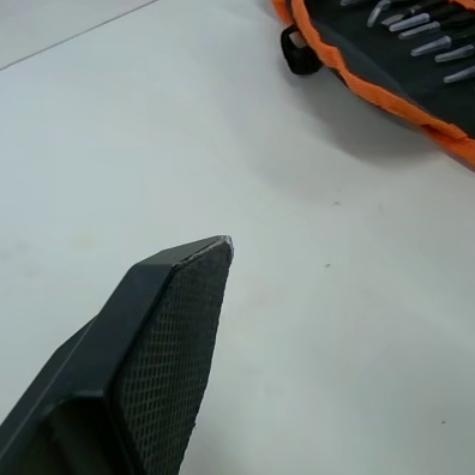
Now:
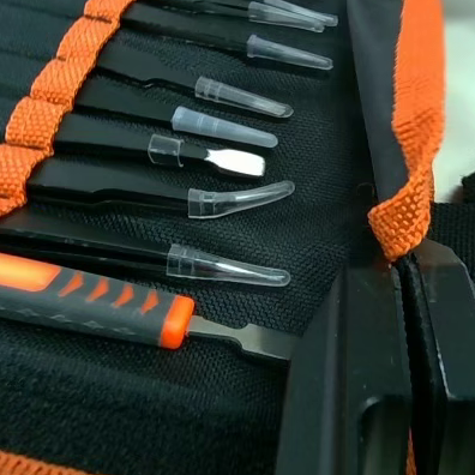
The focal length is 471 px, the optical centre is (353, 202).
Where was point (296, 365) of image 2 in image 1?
on the gripper
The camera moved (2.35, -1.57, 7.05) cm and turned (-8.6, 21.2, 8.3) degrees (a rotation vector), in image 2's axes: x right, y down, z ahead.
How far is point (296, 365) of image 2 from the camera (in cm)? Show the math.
In image 1: it moves with the camera, so can't triangulate
Depth by eye: about 6.4 cm
